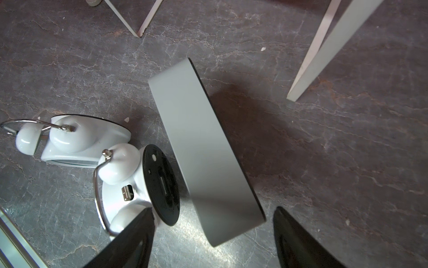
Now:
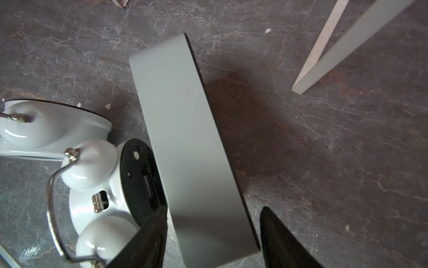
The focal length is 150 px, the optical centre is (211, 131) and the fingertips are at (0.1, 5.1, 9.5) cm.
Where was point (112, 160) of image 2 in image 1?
[136, 159]
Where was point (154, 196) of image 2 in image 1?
[169, 194]
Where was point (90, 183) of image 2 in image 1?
[120, 178]
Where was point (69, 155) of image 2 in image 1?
[105, 155]
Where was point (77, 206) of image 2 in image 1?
[109, 198]
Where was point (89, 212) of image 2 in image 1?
[119, 201]
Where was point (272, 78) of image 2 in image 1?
[269, 89]
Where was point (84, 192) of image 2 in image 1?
[115, 185]
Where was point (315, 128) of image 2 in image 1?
[311, 131]
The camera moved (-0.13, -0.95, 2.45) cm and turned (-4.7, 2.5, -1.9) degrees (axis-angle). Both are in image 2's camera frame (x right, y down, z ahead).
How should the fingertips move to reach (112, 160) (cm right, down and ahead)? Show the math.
In image 1: (136, 159)
Lens distortion: small
Corrected for the turn = (136, 159) rotated by (4.7, -2.5, 1.9) degrees = (128, 144)
Shift in x = 128 - 112 = 16 px
Pixels from centre = 128 - 211 = -83 px
Depth = (focal length · move right - pixels from centre · move ahead) / shift = (150 · (-0.13) - (-83) · 2.45) / 16 = (-19.5 - (-203.35)) / 16 = 183.85 / 16 = 11.5 cm
Right of the camera = (x - centre x) · depth / focal length = (112 - 211) · 11.5 / 150 = -7.6 cm
Down from the camera = (y - centre y) · depth / focal length = (160 - 131) · 11.5 / 150 = 2.2 cm
From the fingertips = (right, down, depth) - fingertips = (-7.6, 2.2, 11.5) - (0.1, 5.1, 9.5) = (-7.7, -2.9, 2.0) cm
Between the fingers? no
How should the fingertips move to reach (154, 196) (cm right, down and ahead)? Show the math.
In image 1: (169, 194)
Lens distortion: small
Corrected for the turn = (169, 194) rotated by (4.7, -2.5, 1.9) degrees = (161, 179)
Shift in y = 179 - 196 = -17 px
Pixels from centre = 179 - 131 = 48 px
Depth = (focal length · move down - pixels from centre · move ahead) / shift = (150 · (-0.95) - 48 · 2.45) / (-17) = (-142.5 - 117.6) / (-17) = -260.1 / (-17) = 15.3 cm
Right of the camera ≈ -5.8 cm
Down from the camera ≈ 6.2 cm
From the fingertips = (right, down, depth) - fingertips = (-5.8, 6.2, 15.3) - (0.1, 5.1, 9.5) = (-5.9, 1.1, 5.8) cm
Between the fingers? no
